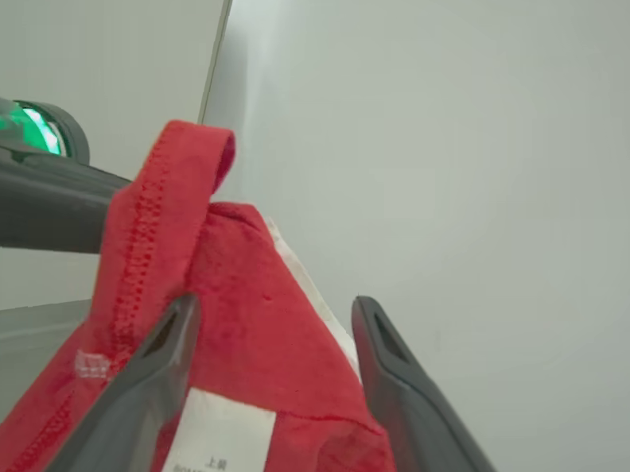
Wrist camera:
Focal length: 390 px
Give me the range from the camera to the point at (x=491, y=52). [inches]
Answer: 19.5 in
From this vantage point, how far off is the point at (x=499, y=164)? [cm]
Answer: 48.0 cm
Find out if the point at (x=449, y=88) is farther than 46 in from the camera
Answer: no
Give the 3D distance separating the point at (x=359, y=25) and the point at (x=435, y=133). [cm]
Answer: 20.8 cm
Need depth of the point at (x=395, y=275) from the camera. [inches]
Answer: 20.6 in
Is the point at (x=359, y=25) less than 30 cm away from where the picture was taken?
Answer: no
